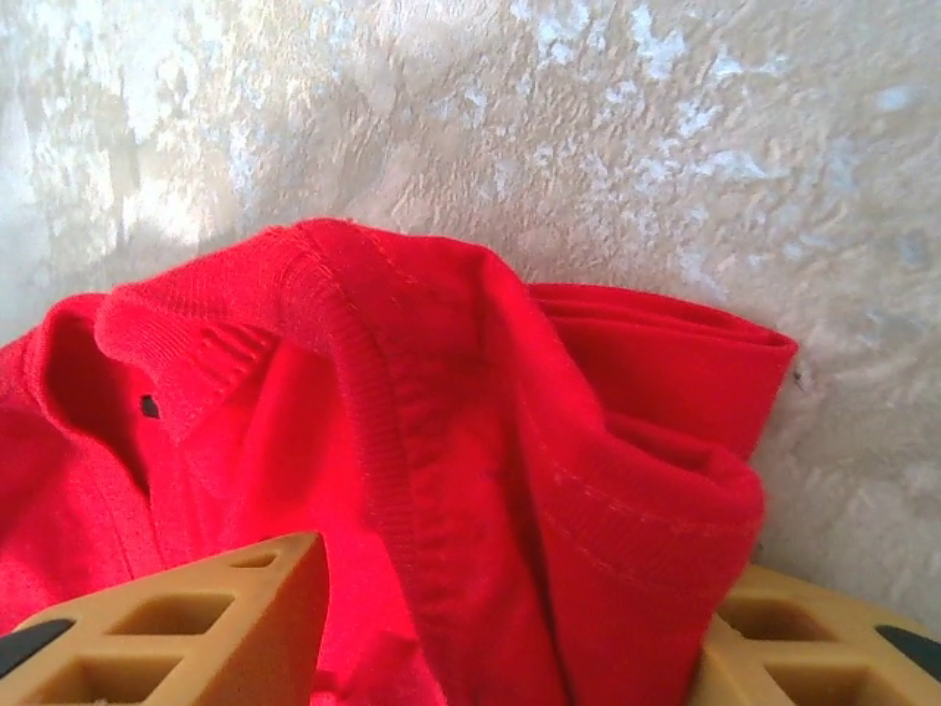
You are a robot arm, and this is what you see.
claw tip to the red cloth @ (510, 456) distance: 2.9 centimeters
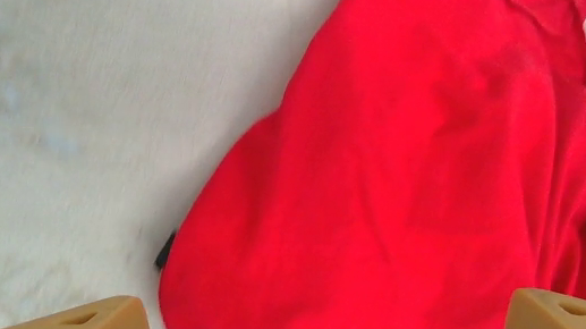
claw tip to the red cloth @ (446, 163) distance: 15.5 centimeters
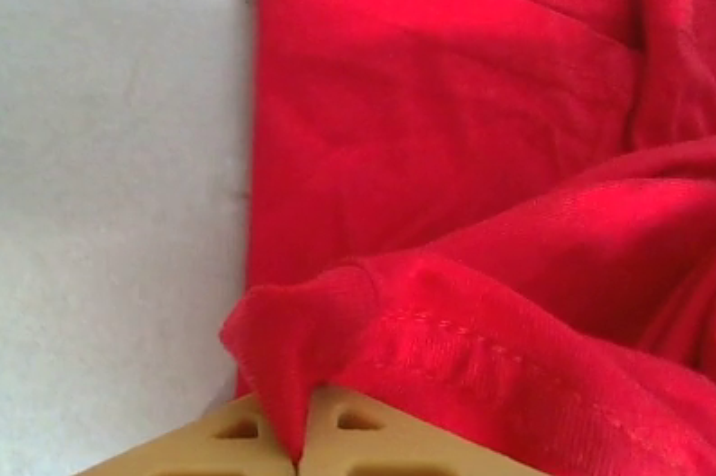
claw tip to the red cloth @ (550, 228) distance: 8.2 centimeters
